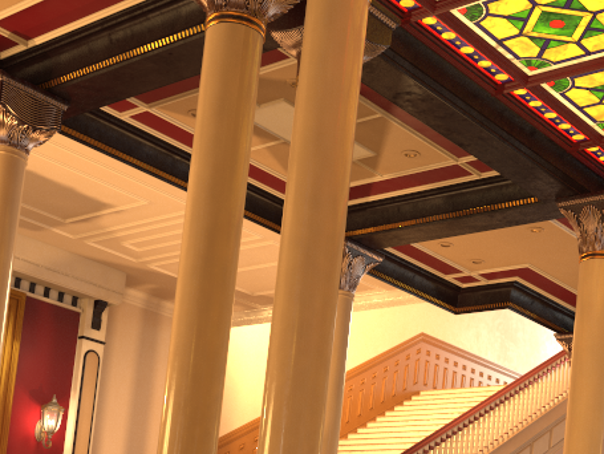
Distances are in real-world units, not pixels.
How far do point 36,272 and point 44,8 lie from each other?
6470mm

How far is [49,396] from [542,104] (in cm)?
844

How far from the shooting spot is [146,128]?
11327mm

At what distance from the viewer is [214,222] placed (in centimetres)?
704

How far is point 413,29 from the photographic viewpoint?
29.5ft

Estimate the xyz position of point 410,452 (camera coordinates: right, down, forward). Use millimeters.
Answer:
(1492, 2990, 15511)

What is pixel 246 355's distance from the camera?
61.9ft

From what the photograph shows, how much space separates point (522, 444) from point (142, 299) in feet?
20.4

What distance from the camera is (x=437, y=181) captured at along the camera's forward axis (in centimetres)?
1180

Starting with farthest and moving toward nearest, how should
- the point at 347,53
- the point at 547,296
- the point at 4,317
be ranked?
the point at 547,296 → the point at 4,317 → the point at 347,53

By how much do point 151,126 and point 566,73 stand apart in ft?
12.9

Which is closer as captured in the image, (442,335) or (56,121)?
(56,121)

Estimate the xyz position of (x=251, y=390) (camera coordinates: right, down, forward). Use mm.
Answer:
(-828, 2609, 18818)

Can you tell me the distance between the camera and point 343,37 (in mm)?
6803

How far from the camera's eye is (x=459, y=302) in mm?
15132

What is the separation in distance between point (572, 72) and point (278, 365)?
419 cm

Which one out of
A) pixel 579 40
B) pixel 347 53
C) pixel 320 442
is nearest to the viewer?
pixel 320 442

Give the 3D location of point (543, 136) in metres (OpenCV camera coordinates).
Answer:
(2.06, -0.76, 10.37)

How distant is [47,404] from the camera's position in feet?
50.2

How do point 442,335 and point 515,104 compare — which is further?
point 442,335

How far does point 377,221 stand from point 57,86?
3.86 meters

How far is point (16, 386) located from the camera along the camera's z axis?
1527 cm

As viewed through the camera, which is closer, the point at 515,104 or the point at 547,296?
the point at 515,104
